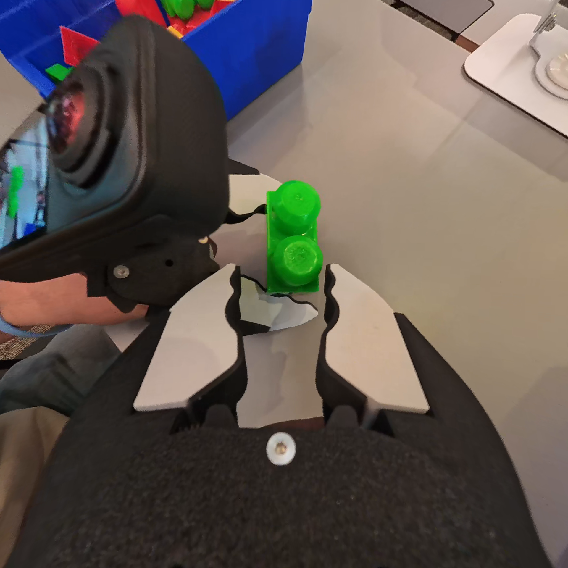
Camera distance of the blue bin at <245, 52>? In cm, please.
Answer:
That's 25.3 cm.
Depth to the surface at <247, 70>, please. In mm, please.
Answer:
270 mm or so.
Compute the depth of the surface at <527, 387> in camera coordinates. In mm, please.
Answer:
That's 218 mm.
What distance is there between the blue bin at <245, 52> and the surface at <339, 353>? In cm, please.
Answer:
approx 32.6 cm
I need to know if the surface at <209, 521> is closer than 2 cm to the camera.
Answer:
No.
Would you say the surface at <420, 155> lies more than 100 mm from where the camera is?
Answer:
Yes.
